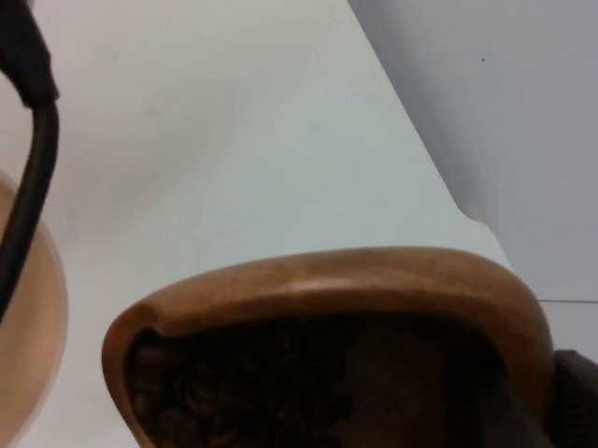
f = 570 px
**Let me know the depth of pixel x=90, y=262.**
0.364 meters.

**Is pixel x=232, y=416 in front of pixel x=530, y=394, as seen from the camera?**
No.

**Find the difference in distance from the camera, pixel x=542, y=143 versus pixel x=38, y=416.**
0.174 meters.

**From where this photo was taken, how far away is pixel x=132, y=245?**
0.381 meters.

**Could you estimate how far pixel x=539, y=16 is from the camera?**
0.440 meters.

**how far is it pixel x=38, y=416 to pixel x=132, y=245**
0.117 meters.

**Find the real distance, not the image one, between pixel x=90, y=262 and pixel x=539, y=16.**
0.375 meters.

